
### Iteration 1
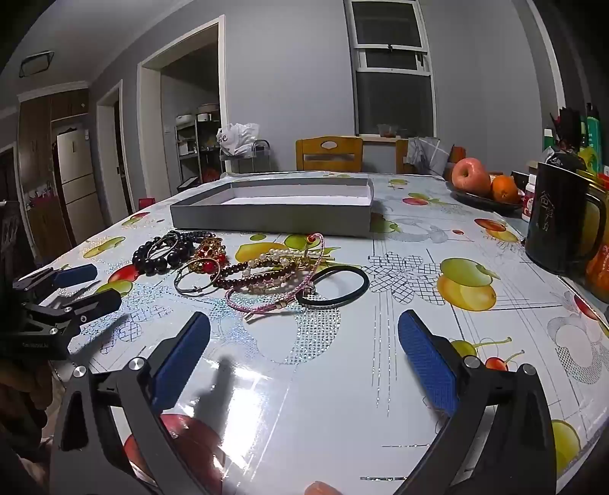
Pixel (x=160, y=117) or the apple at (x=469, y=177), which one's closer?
The apple at (x=469, y=177).
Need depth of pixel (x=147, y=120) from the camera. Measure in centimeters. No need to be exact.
181 centimetres.
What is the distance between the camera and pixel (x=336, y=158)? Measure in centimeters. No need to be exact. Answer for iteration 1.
136 centimetres.
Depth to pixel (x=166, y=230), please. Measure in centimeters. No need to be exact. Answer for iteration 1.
34 centimetres.

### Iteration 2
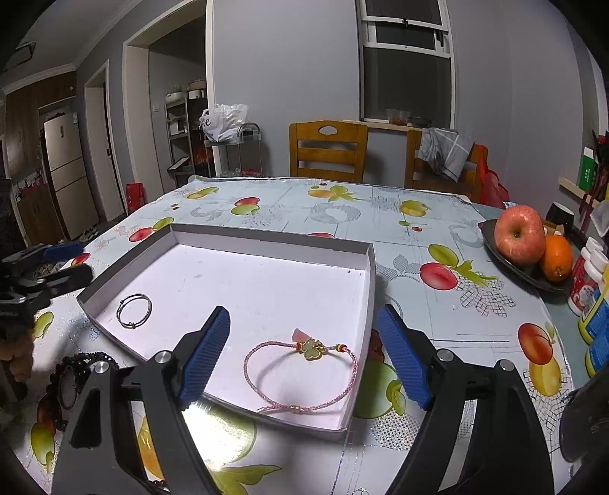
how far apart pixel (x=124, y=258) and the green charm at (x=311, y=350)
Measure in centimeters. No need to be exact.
26 centimetres.
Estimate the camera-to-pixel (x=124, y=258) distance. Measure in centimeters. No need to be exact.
25 centimetres.

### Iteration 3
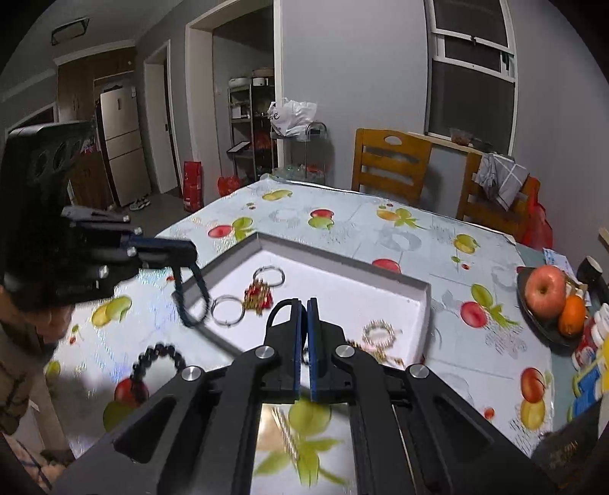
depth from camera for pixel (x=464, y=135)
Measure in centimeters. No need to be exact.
90 centimetres.
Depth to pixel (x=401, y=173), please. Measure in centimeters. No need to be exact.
108 centimetres.
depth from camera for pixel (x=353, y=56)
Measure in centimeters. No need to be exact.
96 centimetres.

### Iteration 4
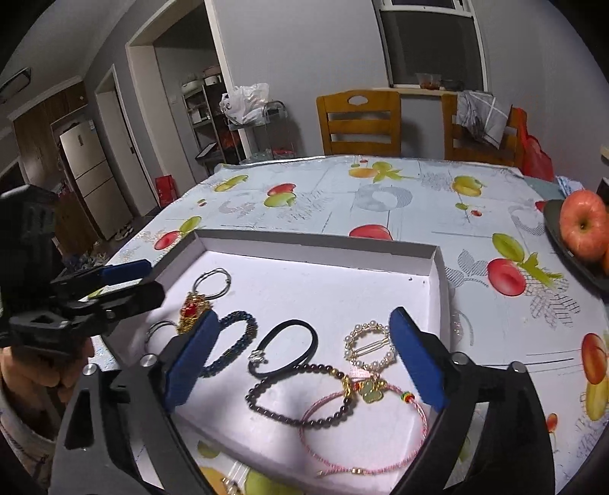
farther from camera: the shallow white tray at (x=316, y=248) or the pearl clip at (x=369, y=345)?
The shallow white tray.
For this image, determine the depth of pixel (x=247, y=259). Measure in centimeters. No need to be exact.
28 centimetres.
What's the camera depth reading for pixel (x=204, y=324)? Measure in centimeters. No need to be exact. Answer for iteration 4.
10 centimetres.
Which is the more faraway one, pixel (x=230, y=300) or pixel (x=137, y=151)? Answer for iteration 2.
Pixel (x=137, y=151).

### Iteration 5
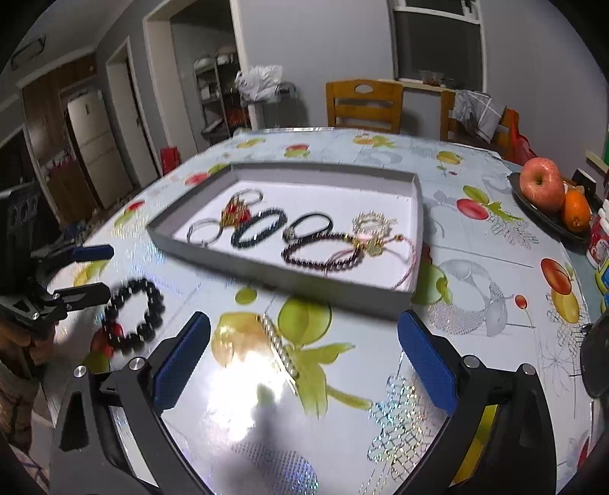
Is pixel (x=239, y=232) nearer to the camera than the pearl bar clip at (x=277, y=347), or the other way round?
The pearl bar clip at (x=277, y=347).
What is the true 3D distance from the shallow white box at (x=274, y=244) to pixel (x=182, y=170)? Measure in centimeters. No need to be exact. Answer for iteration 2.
248 centimetres.
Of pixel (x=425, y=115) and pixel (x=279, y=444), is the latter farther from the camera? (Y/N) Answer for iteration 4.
N.
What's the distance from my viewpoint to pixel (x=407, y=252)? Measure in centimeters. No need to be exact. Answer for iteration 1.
22 centimetres.
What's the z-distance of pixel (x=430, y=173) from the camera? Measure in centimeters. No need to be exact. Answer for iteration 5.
35 centimetres.
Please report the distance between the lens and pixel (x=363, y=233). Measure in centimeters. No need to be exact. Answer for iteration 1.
26 centimetres.
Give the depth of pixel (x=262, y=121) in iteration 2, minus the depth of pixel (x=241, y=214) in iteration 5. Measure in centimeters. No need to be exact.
95 centimetres.
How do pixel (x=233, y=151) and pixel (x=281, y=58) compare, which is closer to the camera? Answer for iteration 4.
Pixel (x=281, y=58).
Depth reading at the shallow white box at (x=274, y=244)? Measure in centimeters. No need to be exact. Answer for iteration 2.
28 centimetres.
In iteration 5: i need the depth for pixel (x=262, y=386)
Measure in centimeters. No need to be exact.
14 centimetres.
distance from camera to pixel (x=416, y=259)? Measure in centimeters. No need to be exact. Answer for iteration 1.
21 centimetres.
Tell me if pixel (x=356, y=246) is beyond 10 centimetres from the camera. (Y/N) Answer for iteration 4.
Y.
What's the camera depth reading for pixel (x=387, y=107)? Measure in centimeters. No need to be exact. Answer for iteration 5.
101 centimetres.
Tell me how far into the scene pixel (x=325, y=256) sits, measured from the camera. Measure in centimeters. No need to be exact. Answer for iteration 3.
35 centimetres.
